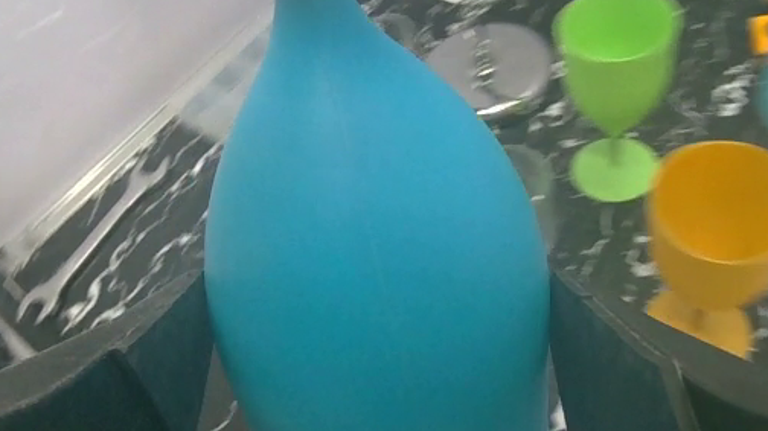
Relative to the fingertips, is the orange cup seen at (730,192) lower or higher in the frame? higher
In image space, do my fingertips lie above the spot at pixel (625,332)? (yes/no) yes
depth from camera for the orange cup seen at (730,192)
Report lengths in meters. 0.399
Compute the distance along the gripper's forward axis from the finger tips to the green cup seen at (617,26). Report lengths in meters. 0.345
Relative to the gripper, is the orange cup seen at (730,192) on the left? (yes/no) no
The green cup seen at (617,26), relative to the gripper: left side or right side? right
